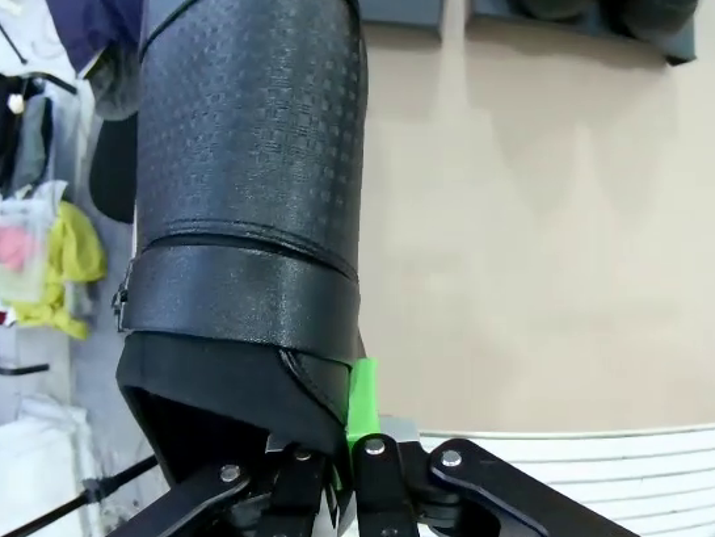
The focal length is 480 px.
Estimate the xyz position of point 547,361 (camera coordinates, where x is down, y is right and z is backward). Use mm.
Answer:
(82, 168, -393)

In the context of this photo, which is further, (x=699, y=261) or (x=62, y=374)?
(x=62, y=374)

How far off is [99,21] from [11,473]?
1.26m

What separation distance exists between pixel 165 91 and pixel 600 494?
0.47 m

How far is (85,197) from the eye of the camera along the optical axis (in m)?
1.48

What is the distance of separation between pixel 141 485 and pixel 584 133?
1622 mm

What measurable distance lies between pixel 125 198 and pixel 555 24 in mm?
958

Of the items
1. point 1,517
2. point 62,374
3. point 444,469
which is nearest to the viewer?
point 444,469

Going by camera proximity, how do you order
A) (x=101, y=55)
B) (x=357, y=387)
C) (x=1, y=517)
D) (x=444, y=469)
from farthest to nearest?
(x=1, y=517) > (x=101, y=55) > (x=357, y=387) > (x=444, y=469)

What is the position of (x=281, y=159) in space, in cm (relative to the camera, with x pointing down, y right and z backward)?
(-2.5, -1.7, -10.6)

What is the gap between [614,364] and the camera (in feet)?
1.26

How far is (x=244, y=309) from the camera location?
98mm

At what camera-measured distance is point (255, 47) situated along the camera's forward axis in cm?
10.6

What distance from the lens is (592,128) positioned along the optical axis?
1.290 ft

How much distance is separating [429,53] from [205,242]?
1.256 feet

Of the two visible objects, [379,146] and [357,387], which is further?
[379,146]

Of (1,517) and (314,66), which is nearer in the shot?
(314,66)

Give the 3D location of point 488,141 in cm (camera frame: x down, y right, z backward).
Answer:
(-11.3, 11.8, -40.5)

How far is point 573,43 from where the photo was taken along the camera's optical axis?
1.299ft

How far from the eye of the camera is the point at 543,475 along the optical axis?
1.282 ft

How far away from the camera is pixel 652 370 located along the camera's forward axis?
37.9 cm

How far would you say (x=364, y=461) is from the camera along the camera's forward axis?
4.01 inches

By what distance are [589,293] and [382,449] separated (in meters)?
0.35
